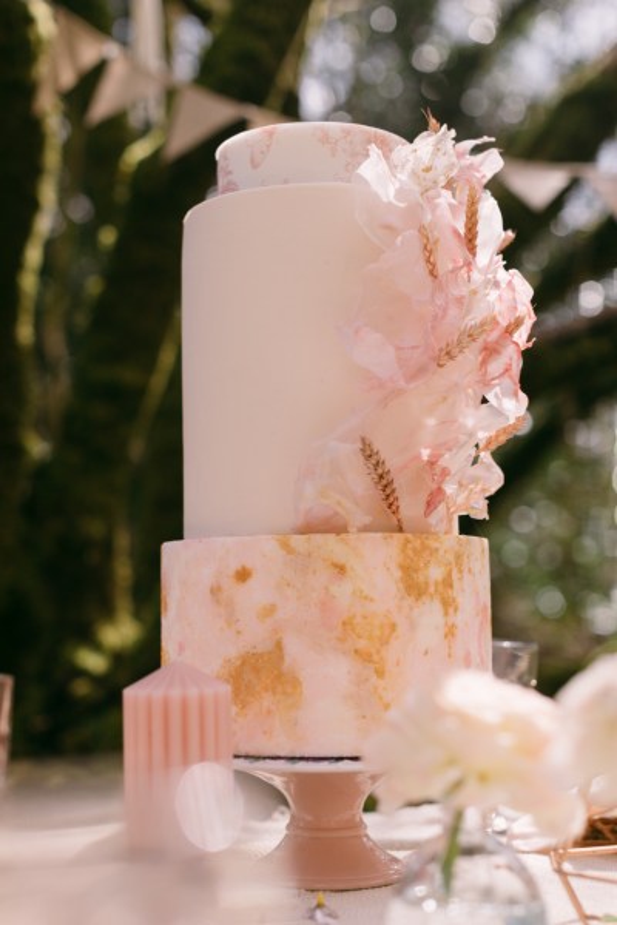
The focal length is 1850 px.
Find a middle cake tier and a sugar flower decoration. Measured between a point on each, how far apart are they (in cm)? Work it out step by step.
Middle cake tier: pixel (266, 350), depth ≈ 117.3 cm
Sugar flower decoration: pixel (426, 344), depth ≈ 113.2 cm
Gap across the image ≈ 9.9 cm
Depth gap = 117.3 − 113.2 = 4.1 cm
Distance = √(gap across the image² + depth gap²) = √(9.9² + 4.1²) = 10.7 cm
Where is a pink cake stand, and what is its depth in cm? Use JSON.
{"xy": [326, 824], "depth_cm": 118.4}
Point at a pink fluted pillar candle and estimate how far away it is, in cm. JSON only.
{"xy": [170, 746], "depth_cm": 100.3}
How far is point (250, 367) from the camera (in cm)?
117.7
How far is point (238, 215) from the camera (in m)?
1.193
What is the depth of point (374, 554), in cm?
113.0
